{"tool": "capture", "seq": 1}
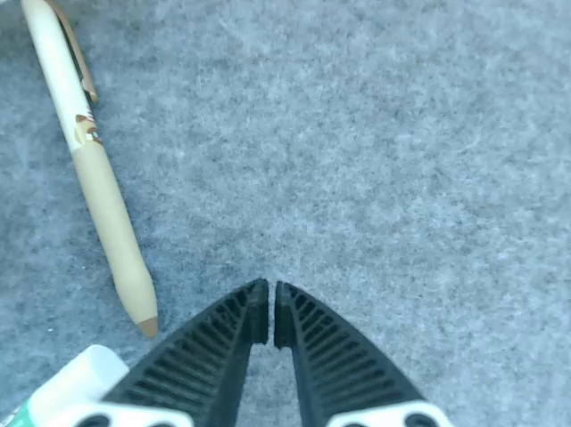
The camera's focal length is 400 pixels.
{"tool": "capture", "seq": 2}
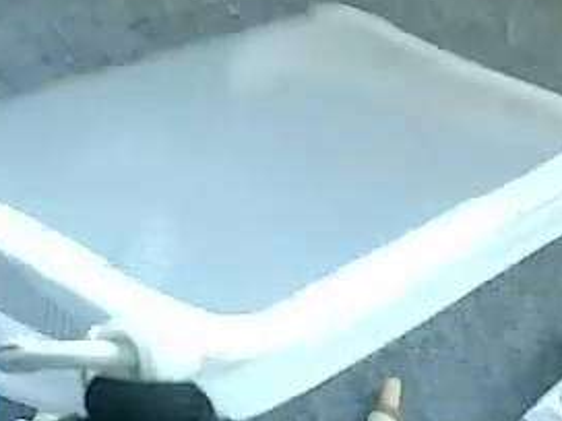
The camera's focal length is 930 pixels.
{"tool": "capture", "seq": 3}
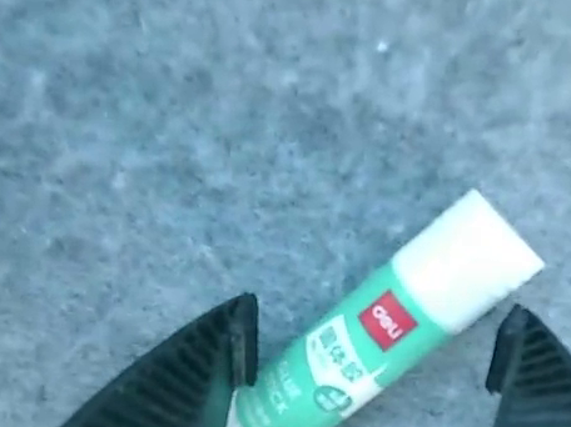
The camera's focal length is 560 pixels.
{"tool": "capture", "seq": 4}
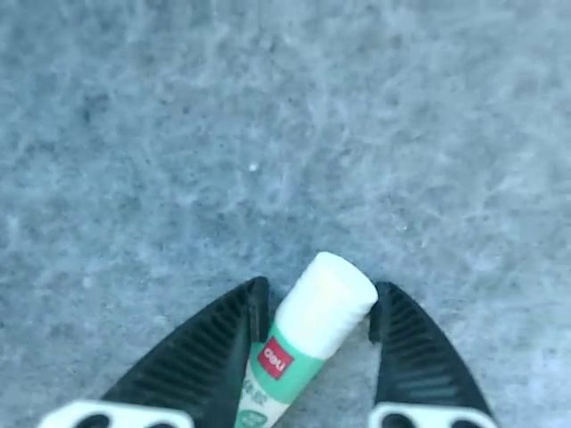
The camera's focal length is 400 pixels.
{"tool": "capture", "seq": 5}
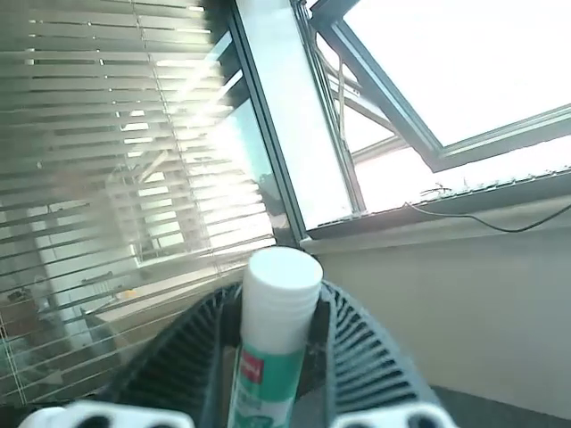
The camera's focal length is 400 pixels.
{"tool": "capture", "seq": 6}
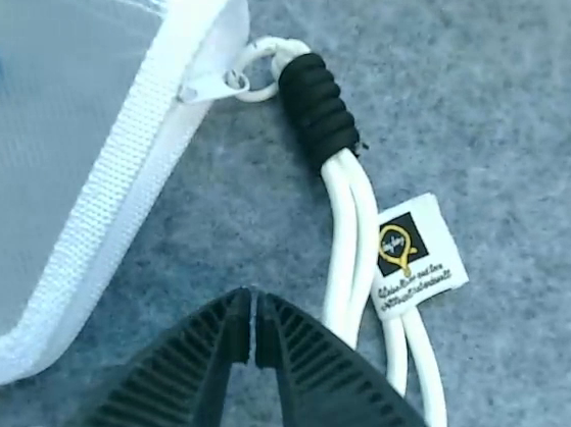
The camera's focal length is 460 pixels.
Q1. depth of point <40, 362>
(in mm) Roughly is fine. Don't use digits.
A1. One hundred seventeen millimetres

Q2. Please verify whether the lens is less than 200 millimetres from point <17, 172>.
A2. Yes

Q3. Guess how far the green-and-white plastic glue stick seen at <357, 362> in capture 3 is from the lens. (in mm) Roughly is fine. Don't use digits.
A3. One hundred sixteen millimetres

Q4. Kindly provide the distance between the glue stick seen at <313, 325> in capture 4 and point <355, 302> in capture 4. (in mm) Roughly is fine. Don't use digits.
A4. Fourteen millimetres

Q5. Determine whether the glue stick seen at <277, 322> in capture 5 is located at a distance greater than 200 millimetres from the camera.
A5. No

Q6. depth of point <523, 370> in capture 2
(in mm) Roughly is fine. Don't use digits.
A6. Two hundred ninety-one millimetres

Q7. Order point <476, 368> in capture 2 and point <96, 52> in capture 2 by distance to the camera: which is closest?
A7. Point <476, 368> in capture 2

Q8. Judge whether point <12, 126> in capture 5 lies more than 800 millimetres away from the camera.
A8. No

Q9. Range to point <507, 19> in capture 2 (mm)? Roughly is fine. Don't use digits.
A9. Three hundred eighty millimetres

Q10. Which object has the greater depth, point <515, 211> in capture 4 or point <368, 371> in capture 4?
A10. Point <368, 371> in capture 4

